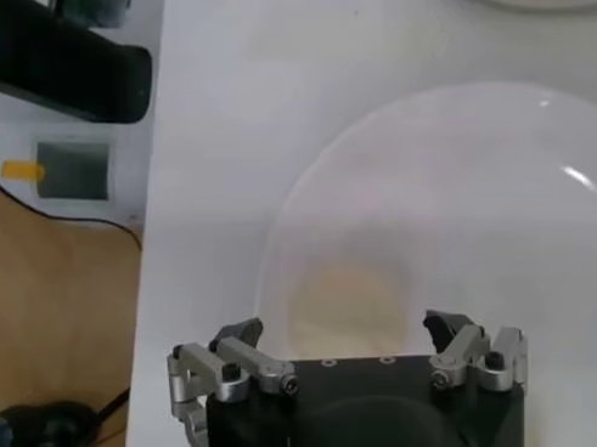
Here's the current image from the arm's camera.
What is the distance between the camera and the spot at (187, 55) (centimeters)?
32.2 cm
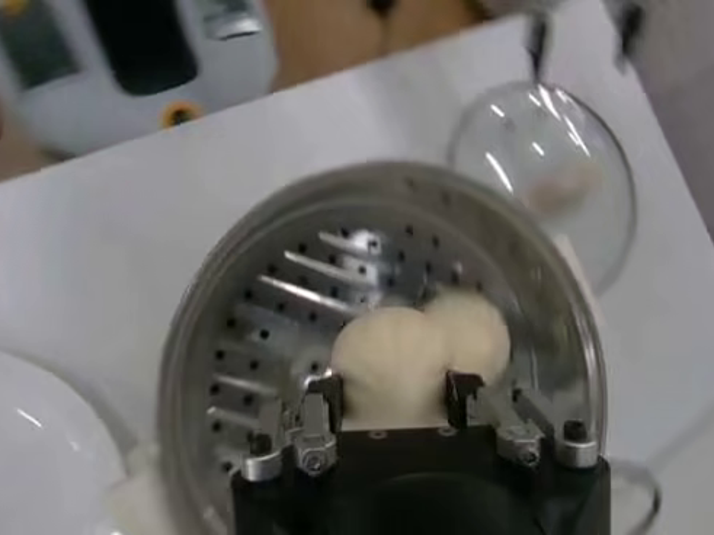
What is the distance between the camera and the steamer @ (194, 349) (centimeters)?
30.2 cm
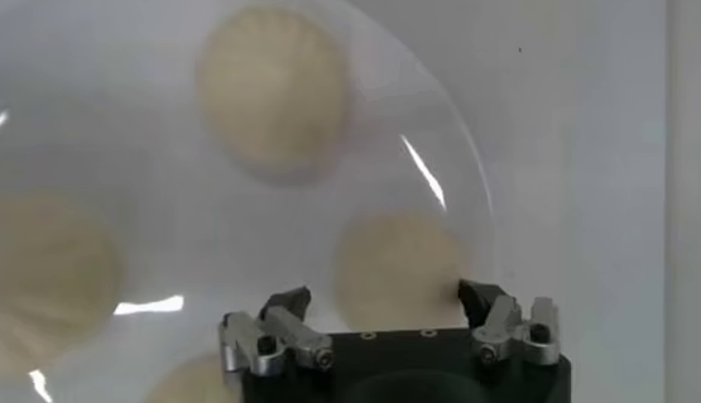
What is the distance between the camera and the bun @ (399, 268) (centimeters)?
25.8 cm
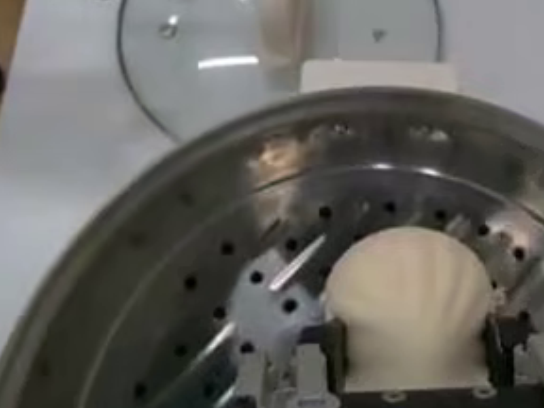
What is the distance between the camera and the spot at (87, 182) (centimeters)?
52.0 cm
